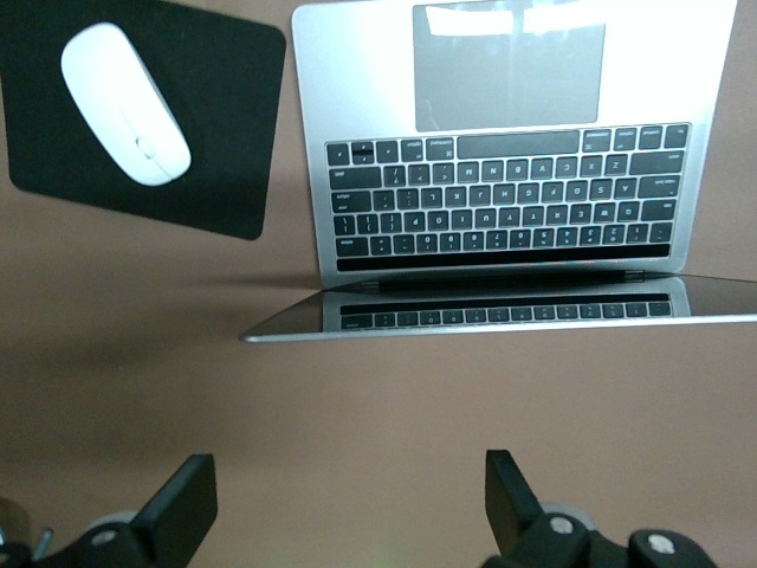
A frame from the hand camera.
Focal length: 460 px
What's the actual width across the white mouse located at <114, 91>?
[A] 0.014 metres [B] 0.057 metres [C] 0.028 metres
[B] 0.057 metres
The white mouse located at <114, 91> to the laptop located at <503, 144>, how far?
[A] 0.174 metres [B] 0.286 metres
[B] 0.286 metres
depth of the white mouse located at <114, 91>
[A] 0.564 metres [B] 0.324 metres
[B] 0.324 metres
